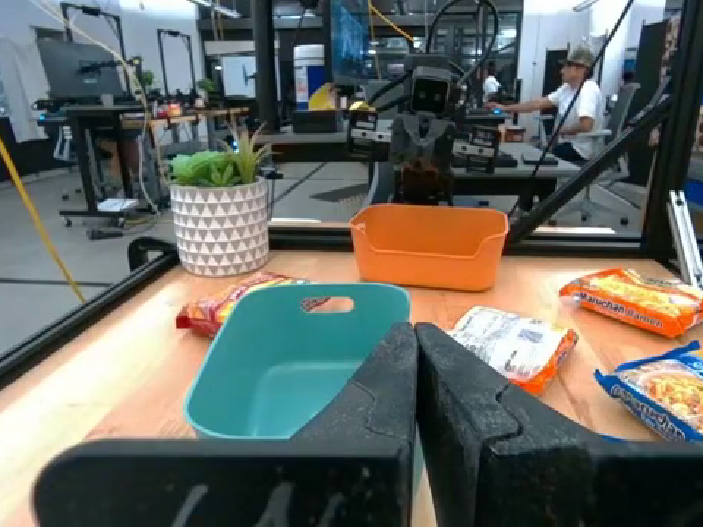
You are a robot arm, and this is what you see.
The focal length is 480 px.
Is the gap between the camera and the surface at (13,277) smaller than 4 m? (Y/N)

Y.

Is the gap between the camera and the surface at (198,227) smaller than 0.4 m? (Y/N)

N.

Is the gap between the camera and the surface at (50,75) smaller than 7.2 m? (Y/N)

Y.

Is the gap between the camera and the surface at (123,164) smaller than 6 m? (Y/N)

Y.

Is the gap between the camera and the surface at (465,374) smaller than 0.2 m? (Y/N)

Y.

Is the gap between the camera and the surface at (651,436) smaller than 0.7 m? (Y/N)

Y.

